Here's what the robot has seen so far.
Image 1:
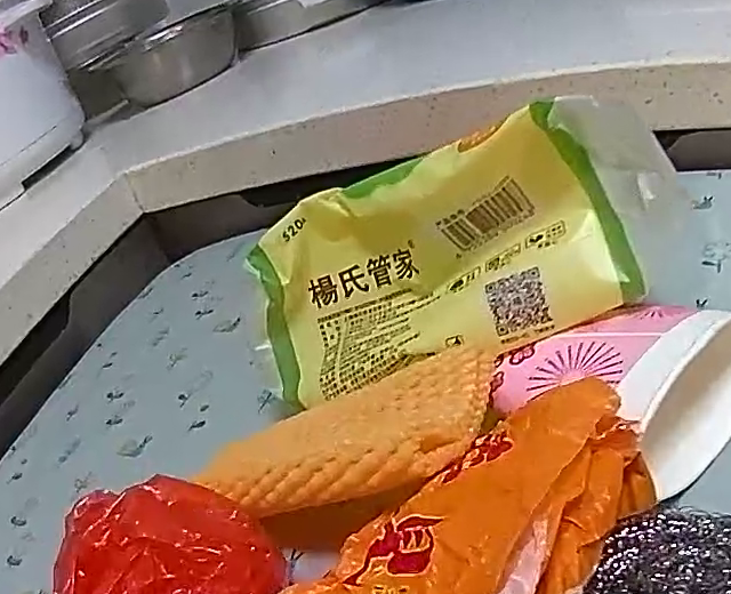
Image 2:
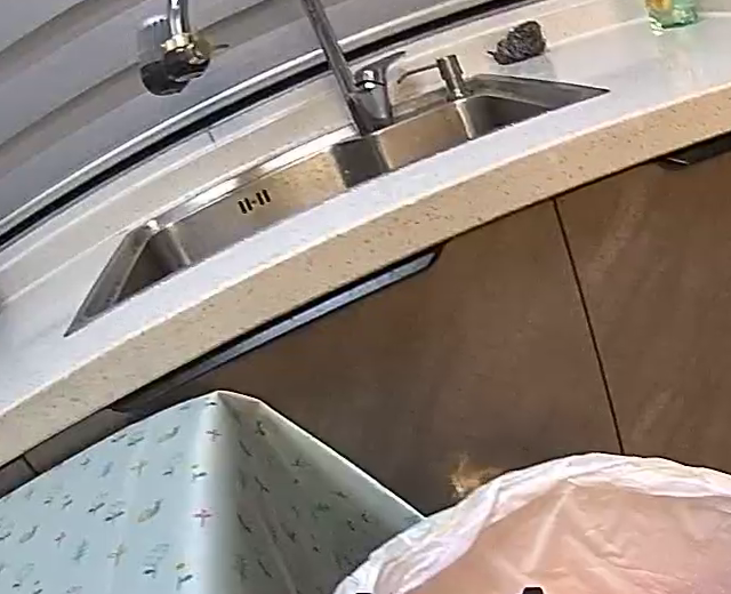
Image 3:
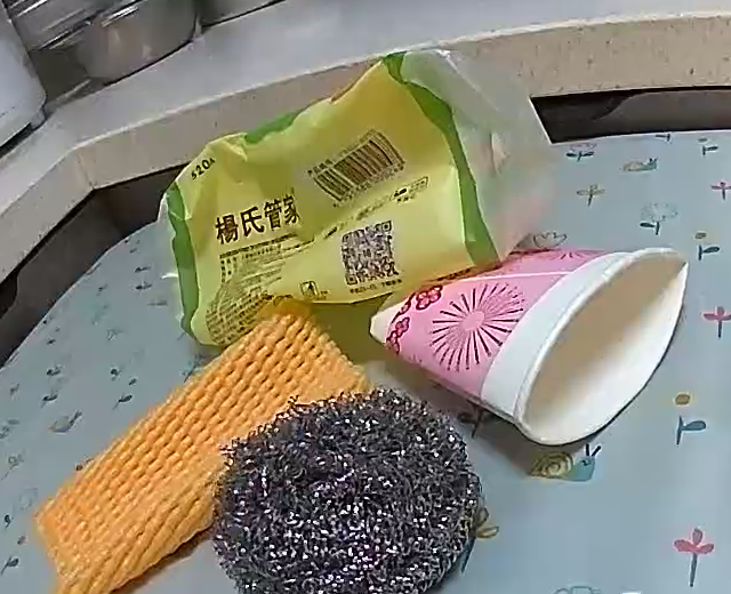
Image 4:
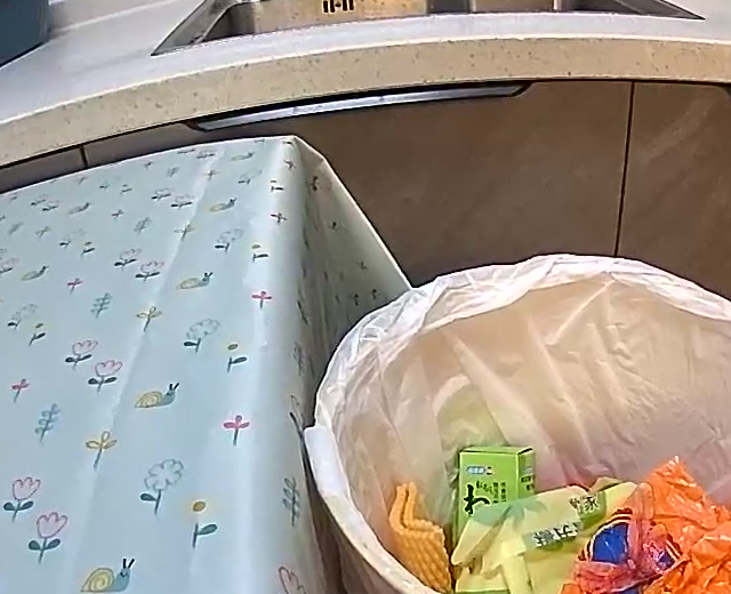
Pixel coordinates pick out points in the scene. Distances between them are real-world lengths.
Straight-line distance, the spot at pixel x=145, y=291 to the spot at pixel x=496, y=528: 23.7 cm.
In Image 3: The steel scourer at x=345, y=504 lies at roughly 17.8 cm from the camera.
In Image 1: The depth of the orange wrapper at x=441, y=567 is 13.9 cm.
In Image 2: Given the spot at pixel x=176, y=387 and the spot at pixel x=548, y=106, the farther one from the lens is the spot at pixel x=548, y=106.
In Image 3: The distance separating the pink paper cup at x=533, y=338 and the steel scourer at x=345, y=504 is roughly 6.9 cm.
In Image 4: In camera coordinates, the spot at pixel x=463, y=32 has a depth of 59.7 cm.
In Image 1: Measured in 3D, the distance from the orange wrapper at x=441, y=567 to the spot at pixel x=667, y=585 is 5.2 cm.
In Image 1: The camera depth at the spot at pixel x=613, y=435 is 16.3 cm.
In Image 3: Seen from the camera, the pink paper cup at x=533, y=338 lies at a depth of 19.3 cm.
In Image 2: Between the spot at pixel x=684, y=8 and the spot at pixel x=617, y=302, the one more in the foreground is the spot at pixel x=617, y=302.
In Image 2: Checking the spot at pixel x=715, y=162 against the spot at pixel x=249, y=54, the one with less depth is the spot at pixel x=715, y=162.
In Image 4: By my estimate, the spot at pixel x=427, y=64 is 58.5 cm from the camera.
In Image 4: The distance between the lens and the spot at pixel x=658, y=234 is 70.5 cm.
